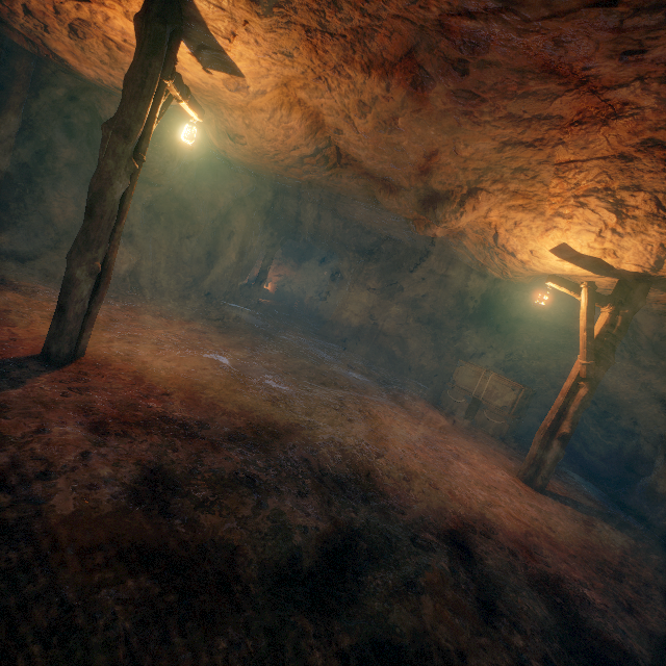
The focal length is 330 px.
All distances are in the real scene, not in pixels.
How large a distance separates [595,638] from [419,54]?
6.96 m

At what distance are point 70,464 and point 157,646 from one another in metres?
1.69

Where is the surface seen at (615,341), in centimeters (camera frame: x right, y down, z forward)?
(560, 18, 660)

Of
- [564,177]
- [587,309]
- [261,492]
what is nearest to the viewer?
[261,492]

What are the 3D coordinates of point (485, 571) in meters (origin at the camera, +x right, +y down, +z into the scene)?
(1.72, 2.69, 3.75)

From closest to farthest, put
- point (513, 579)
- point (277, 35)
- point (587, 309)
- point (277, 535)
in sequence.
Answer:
point (277, 535) → point (513, 579) → point (277, 35) → point (587, 309)

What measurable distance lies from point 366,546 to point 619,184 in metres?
5.94

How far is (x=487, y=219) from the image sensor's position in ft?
23.5

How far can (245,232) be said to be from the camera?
14477 mm

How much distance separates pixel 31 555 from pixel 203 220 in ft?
39.0

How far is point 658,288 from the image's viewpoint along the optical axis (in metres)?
6.88

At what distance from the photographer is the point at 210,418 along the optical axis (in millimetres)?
4594

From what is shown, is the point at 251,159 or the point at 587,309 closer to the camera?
the point at 587,309

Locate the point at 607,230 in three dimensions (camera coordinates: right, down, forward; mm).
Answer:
(4600, -1719, 5586)

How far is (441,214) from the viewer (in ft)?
24.1

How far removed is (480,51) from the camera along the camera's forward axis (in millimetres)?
3801

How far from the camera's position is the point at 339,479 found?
174 inches

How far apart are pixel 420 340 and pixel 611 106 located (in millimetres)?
11762

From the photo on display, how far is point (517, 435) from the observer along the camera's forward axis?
37.6 ft

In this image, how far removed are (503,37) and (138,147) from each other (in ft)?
14.6

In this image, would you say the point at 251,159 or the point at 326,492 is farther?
the point at 251,159

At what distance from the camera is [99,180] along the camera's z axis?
13.4 ft
